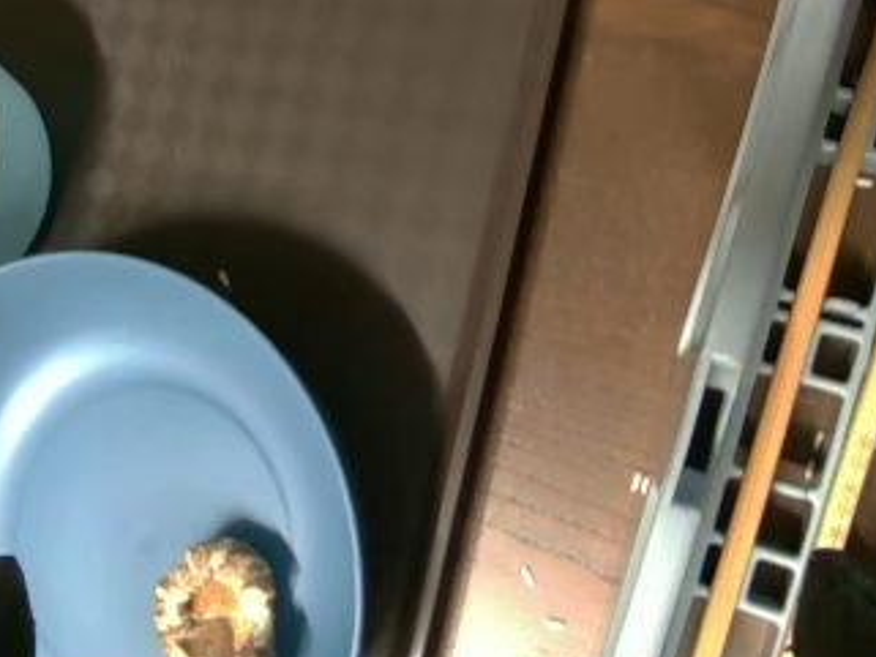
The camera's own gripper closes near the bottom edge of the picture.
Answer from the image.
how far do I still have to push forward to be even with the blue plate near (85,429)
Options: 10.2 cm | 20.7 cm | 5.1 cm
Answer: 20.7 cm
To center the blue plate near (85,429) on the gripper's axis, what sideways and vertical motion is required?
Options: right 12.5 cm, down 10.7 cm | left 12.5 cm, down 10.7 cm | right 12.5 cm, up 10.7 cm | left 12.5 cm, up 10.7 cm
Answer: left 12.5 cm, down 10.7 cm
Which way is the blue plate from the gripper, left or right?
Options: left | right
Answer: left
